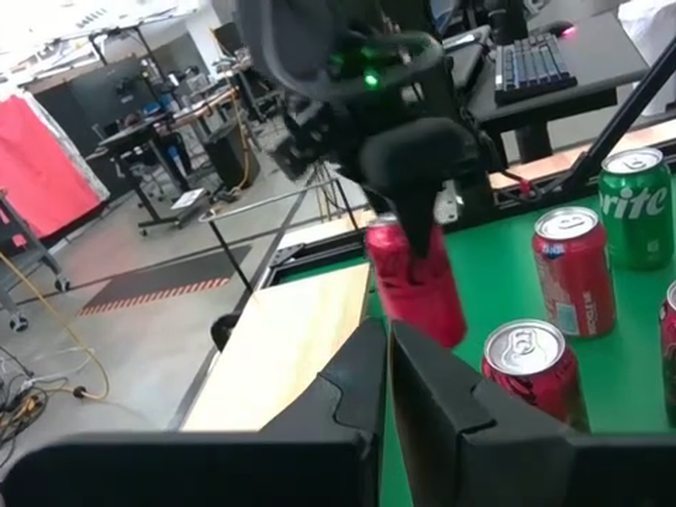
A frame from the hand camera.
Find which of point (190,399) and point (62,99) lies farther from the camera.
point (62,99)
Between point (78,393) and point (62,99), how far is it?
roughly 3.84m
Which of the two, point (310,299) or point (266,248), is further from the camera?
point (266,248)
